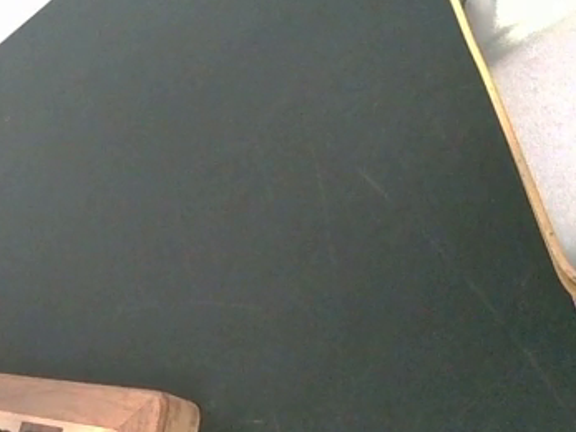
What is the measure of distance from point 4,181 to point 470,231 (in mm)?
330

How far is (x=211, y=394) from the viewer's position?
27.8 centimetres

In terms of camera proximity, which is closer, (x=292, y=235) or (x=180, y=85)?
(x=292, y=235)

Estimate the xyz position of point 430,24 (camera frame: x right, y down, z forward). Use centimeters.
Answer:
(6.4, -8.7, 31.0)

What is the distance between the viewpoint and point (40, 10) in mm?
528

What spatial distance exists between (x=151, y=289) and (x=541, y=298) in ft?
0.60

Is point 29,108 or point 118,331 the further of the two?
point 29,108

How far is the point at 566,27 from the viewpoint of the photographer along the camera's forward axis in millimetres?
272

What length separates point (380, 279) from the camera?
0.26 m

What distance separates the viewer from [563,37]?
27.1cm

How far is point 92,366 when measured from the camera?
0.32 m

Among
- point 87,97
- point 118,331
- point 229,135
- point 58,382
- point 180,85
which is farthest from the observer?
point 87,97

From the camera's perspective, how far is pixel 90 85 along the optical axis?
437 millimetres

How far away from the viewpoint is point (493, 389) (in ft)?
0.73

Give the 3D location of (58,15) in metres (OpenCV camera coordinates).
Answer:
(-0.180, -0.157, 0.508)

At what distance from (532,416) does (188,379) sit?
0.475ft

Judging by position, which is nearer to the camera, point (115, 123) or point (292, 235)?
point (292, 235)

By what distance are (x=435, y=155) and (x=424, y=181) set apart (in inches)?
0.49

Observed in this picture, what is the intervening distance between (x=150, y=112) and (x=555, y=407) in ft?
0.90

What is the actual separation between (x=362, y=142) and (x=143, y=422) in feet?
0.51

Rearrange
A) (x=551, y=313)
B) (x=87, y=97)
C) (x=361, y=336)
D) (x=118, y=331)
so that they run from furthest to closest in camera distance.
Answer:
(x=87, y=97)
(x=118, y=331)
(x=361, y=336)
(x=551, y=313)

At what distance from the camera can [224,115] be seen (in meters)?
0.35

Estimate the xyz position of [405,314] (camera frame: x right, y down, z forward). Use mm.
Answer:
(45, 38, 251)
